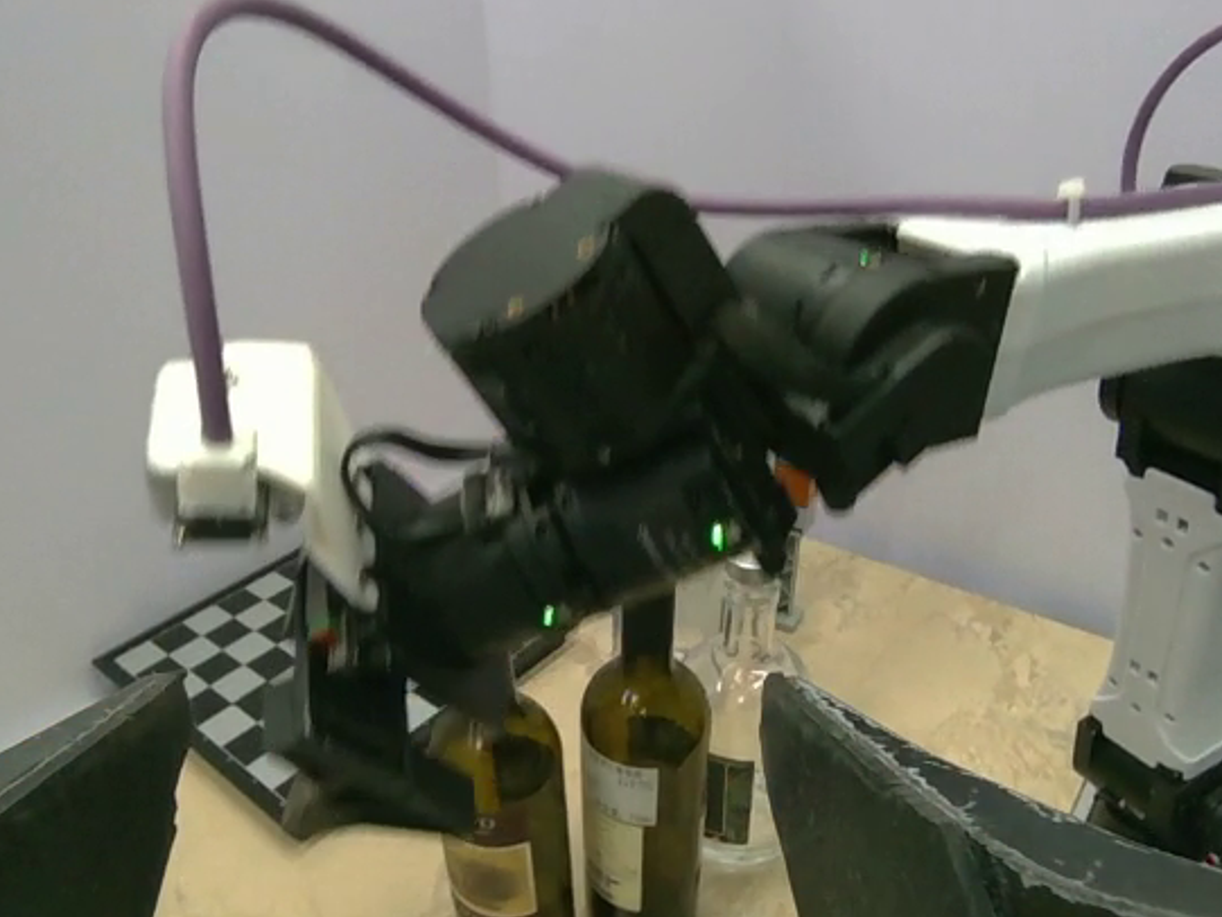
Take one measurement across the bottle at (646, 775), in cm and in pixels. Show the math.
True span ≈ 6.8 cm
Edges: (583, 777), (702, 774)
Span in pixels = √((702 - 583)² + (777 - 774)²) = 119 px
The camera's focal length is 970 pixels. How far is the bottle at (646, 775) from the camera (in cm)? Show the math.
Depth = focal length · true span / span in pixels = 970 · 6.8 / 119 = 55.4 cm
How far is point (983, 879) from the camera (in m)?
0.079
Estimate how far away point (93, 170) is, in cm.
76.1
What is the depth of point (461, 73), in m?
1.026
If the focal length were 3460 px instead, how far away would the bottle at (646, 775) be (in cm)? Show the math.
Depth = focal length · true span / span in pixels = 3460 · 6.8 / 119 = 197.7 cm
